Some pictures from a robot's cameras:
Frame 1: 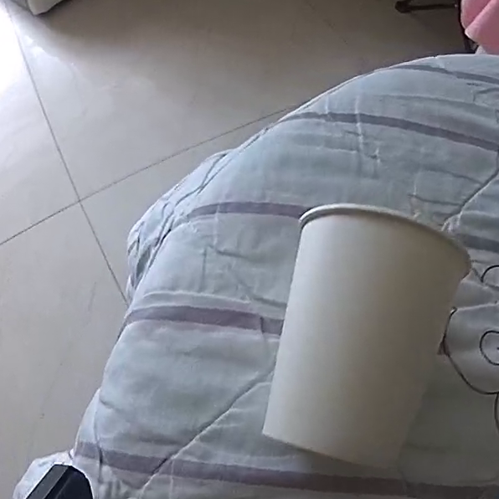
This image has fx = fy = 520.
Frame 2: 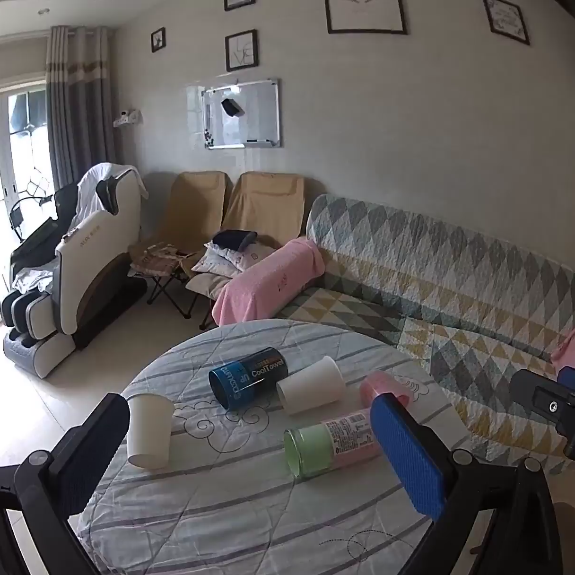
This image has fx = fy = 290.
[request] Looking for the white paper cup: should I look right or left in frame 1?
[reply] right
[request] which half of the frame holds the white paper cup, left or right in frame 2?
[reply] left
